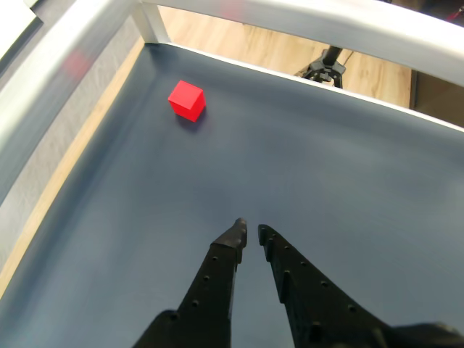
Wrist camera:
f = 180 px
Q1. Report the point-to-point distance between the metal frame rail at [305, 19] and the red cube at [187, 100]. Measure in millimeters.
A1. 136 mm

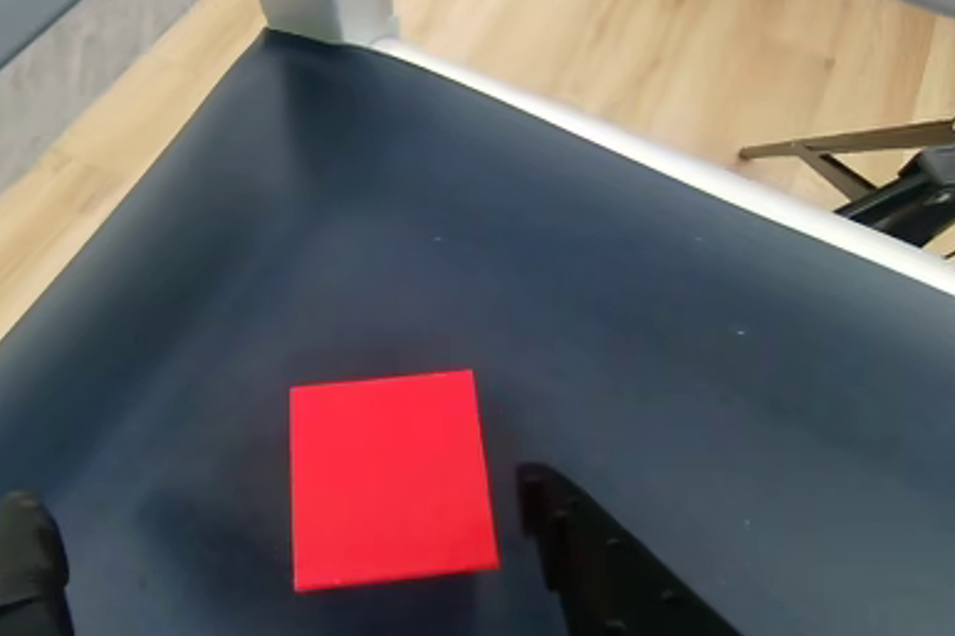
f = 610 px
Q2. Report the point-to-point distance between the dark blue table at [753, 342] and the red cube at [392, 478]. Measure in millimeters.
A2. 84 mm

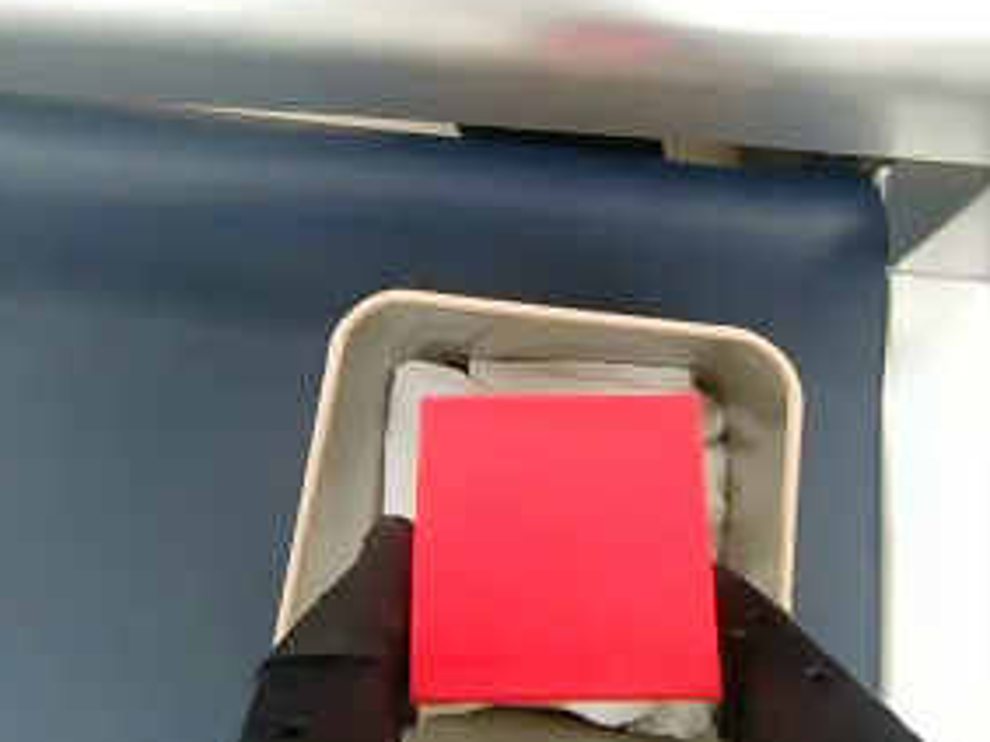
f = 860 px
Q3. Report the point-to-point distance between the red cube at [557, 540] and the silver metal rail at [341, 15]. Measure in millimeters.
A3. 89 mm

